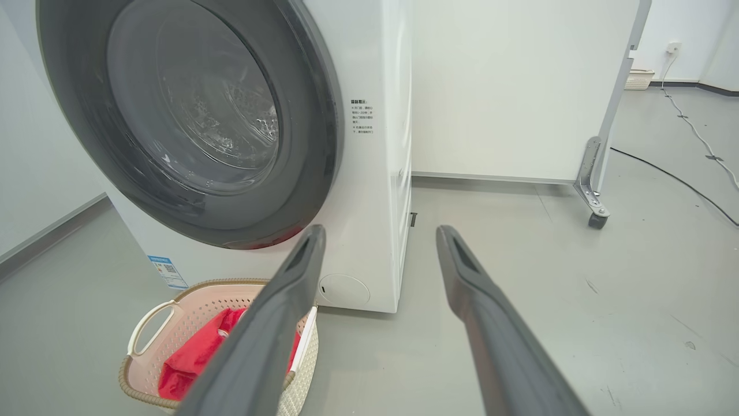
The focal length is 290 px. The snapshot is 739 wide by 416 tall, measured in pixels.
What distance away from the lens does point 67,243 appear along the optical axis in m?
0.96

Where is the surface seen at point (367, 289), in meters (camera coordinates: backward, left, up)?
(-0.552, -0.001, -0.162)

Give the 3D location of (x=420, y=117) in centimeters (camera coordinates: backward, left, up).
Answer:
(-91.2, -17.2, 28.4)

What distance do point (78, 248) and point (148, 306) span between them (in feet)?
1.66

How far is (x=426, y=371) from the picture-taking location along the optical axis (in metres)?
0.51

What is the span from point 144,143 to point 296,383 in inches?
17.92

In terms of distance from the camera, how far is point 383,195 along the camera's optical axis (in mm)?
427

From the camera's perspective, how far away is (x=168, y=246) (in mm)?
595

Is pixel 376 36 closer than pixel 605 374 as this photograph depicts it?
Yes

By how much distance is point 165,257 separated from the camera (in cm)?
62.0

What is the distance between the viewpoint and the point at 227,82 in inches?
16.03

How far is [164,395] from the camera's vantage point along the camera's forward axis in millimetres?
434

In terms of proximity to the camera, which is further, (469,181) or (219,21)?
(469,181)

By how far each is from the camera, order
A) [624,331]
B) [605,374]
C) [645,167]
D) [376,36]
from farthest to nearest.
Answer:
1. [645,167]
2. [624,331]
3. [605,374]
4. [376,36]

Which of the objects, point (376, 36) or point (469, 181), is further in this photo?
point (469, 181)

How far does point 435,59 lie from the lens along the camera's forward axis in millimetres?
805

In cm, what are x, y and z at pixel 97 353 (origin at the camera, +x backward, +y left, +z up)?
(-58.5, 57.7, -31.6)

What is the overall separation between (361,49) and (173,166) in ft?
1.28

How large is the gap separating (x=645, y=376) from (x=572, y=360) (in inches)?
4.71

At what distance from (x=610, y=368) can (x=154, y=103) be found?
90.9 centimetres

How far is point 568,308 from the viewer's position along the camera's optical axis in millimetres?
604

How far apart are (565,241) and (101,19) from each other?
1.06 meters

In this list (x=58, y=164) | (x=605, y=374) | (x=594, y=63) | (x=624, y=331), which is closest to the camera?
(x=605, y=374)
